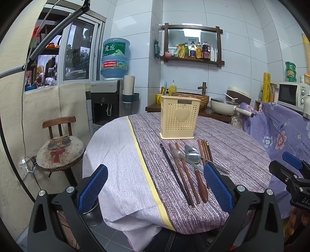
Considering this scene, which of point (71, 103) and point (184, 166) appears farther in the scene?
point (71, 103)

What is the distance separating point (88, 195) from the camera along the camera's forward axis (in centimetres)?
6.6

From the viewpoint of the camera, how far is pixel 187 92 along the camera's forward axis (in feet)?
4.43

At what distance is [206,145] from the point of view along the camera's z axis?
401 millimetres

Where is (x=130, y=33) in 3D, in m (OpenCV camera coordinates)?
(-0.268, -1.010, 0.923)

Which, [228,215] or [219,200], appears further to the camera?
[228,215]

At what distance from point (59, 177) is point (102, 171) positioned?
33.79 inches

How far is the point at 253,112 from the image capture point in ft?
2.54

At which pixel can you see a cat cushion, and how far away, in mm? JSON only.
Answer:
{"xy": [60, 153], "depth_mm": 447}

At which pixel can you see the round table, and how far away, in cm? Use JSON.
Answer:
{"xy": [232, 147], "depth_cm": 38.6}

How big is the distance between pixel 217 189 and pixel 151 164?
231mm

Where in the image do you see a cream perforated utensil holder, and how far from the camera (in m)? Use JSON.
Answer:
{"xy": [179, 120], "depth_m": 0.418}

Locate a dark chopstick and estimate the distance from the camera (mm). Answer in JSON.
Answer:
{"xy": [176, 175], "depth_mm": 258}

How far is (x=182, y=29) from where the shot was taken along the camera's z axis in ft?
3.52

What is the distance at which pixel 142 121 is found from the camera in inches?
24.40

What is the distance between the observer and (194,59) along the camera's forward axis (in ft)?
3.65

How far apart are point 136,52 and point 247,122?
120.3 centimetres

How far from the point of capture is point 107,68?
86.6 cm

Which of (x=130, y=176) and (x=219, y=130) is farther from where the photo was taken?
(x=219, y=130)

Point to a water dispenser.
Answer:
[108, 100]

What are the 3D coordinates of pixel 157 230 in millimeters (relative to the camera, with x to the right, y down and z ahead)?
(3, 207, 178)

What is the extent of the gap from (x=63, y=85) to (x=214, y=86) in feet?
5.06
